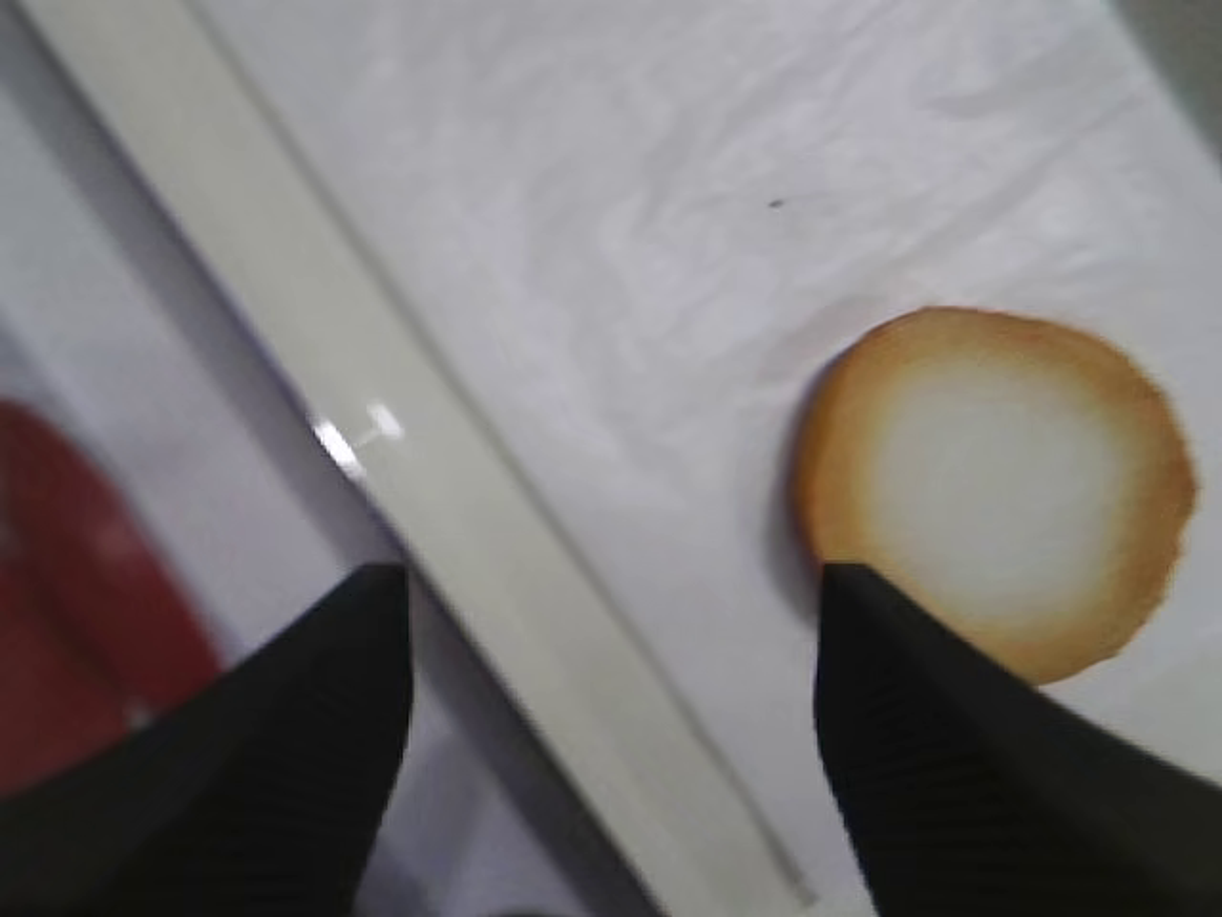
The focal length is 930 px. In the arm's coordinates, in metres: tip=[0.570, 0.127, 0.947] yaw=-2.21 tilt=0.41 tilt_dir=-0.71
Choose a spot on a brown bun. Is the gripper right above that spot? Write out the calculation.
Brown bun: pixel (990, 457)
Going straight down, the gripper lands at: (598, 542)
Gap right in the picture: about 0.097 m
Gap up in the picture: about 0.021 m
Picture right, in the arm's axes = (cos(yaw), sin(yaw)) = (cos(-2.21), sin(-2.21)) = (-0.597, -0.803)
Picture up, in the arm's axes = (-sin(yaw), cos(yaw)) = (0.803, -0.597)
Move = gap right * picture right + gap up * picture up = 0.097 * (-0.597, -0.803) + 0.021 * (0.803, -0.597) = (-0.041, -0.090) m
Goal = tip + move = (0.570, 0.127) + (-0.041, -0.090) = (0.529, 0.037) m
Distance to move = sqrt((-0.041)^2 + (-0.090)^2) = 0.099 m
Lined up (within 0.02 m)? 0.099 >= 0.02, so no
